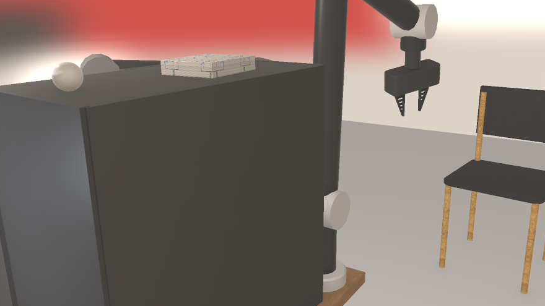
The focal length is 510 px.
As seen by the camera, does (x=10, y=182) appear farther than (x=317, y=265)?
No

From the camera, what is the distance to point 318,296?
1.081 metres

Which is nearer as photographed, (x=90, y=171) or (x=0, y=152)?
(x=90, y=171)

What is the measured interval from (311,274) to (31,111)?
0.624m

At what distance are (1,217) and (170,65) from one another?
36.5cm

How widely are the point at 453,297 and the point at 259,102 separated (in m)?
1.803

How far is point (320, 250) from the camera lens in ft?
3.463

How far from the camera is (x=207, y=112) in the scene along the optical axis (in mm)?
744

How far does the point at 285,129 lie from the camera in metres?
0.895

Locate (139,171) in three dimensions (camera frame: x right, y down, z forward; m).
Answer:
(-0.173, 0.024, 0.666)

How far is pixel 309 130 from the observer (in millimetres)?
955

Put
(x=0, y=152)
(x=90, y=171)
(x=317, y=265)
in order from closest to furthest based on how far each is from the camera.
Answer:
(x=90, y=171) → (x=0, y=152) → (x=317, y=265)

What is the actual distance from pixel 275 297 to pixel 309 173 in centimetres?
24.1

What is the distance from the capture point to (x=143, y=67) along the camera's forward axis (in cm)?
97.6

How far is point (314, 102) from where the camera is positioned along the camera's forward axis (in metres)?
0.952

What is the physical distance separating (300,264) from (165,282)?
34.3 cm

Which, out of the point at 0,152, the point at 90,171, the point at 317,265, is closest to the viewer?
the point at 90,171

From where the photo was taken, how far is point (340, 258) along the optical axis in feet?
8.646

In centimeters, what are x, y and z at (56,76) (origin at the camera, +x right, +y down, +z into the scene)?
(-29.1, -10.3, 69.0)

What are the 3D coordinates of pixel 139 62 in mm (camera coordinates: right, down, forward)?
(-320, -219, 1232)

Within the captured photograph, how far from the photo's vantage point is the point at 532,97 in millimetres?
2437

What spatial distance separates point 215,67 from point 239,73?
59 millimetres

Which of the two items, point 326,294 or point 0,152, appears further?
point 326,294
